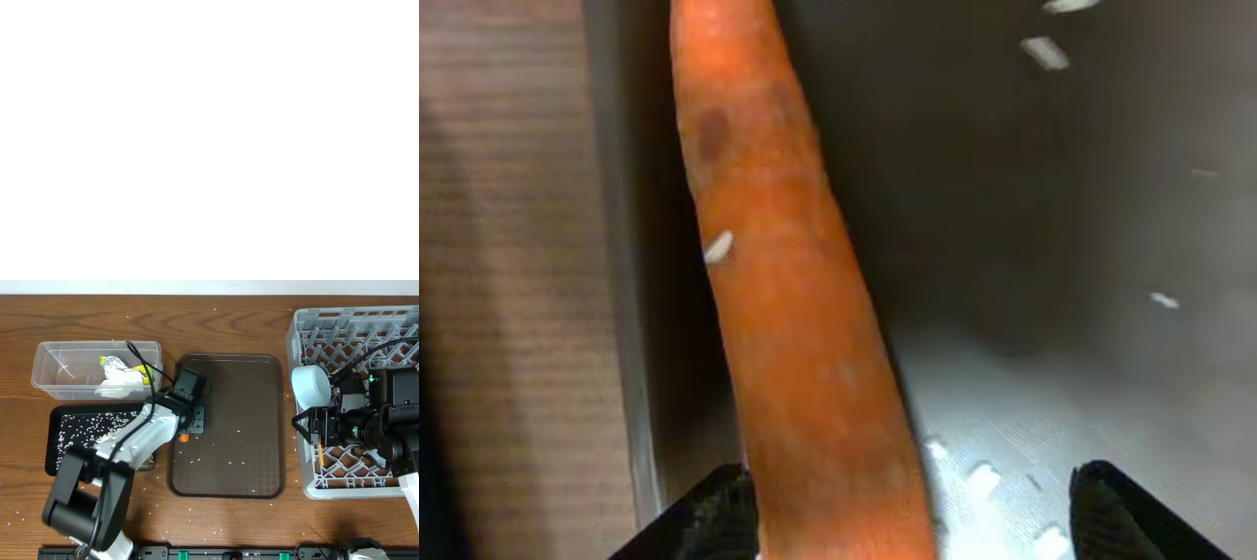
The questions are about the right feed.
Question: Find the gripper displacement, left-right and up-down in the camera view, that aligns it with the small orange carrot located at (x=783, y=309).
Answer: Move the gripper 0.017 meters left and 0.028 meters up.

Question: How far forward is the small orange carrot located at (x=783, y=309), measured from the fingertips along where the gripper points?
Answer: 0.007 meters from the fingertips.

